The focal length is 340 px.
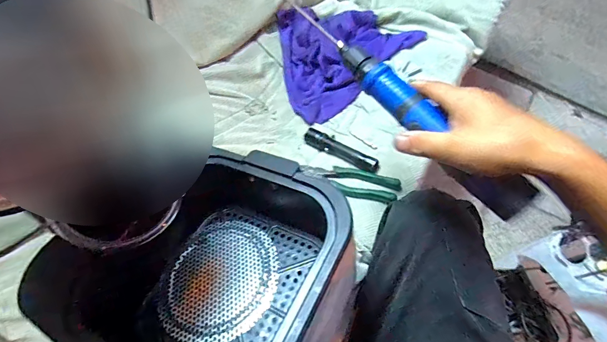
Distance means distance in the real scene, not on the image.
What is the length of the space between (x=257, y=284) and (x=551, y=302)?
732 mm

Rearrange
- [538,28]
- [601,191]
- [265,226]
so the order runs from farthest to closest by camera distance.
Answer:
[538,28] → [265,226] → [601,191]

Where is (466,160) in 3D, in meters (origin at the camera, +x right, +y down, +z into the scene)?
(0.153, -0.010, 0.322)

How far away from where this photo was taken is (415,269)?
17.63 inches

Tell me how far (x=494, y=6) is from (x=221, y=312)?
2.462 ft

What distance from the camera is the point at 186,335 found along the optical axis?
1.368 feet

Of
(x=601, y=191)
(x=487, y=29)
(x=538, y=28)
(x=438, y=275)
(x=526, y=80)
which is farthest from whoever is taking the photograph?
(x=538, y=28)

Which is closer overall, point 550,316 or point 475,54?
point 475,54

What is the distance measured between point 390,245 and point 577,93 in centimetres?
113.2

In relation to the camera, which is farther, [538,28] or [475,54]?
[538,28]

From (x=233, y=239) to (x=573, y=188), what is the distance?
0.397 m

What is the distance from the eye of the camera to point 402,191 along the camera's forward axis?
587mm

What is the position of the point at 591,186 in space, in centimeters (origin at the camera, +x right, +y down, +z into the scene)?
(24.4, 1.3, 29.2)

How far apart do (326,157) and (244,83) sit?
242mm

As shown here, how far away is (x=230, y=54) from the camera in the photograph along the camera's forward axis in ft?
2.323

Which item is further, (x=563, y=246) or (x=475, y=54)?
(x=475, y=54)

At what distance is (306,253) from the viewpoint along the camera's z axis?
46.7cm

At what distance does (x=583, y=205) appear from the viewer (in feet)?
1.021

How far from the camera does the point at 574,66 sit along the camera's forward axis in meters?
1.118

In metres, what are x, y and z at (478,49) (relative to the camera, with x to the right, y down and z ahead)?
(0.366, -0.255, 0.712)

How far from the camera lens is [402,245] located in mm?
461

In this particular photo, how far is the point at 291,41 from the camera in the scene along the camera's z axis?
0.727 m

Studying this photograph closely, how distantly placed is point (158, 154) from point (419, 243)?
0.355 m
